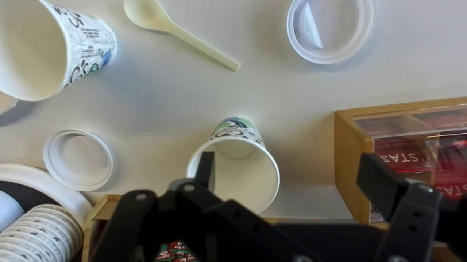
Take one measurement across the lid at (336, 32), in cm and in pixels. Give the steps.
Real span: about 9.4 cm
Opposite edges: (287, 32), (370, 32)
Span in the image = 370 - 287 = 83 px
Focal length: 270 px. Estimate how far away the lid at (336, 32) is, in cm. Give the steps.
Distance = focal length * real span / span in the image = 270 * 9.4 / 83 = 30.6 cm
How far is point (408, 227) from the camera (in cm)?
8.4
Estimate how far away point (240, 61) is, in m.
0.326
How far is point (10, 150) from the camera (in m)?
0.380
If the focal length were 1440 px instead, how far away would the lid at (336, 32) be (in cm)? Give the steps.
Distance = focal length * real span / span in the image = 1440 * 9.4 / 83 = 163.1 cm
